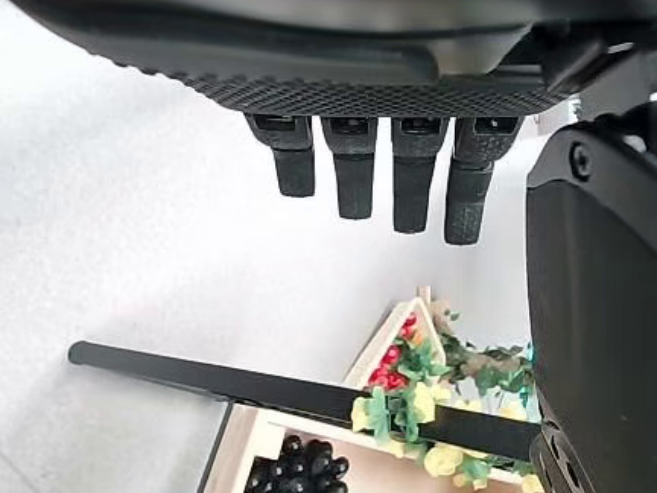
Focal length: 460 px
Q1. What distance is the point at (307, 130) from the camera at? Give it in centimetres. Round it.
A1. Approximately 13cm.

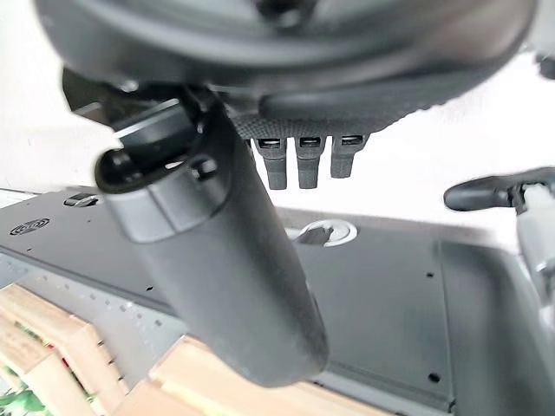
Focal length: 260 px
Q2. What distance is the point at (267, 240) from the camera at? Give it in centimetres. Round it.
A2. Approximately 6cm.

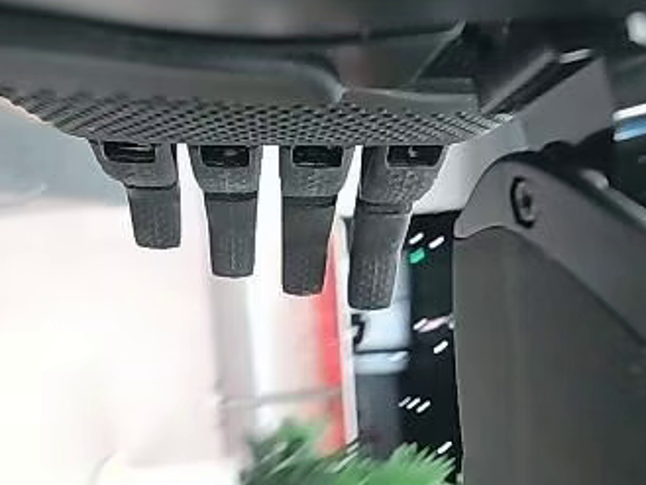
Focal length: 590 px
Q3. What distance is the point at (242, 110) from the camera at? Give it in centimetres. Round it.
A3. Approximately 8cm.

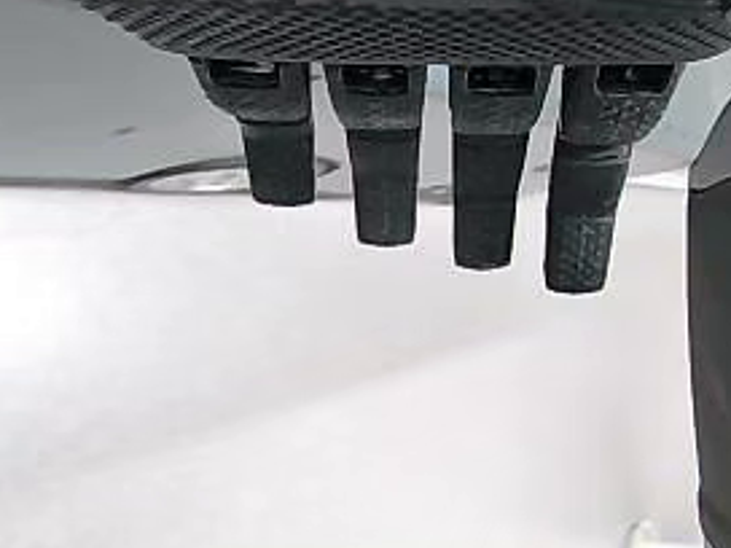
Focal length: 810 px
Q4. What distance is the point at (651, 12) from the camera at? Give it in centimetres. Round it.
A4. Approximately 8cm.

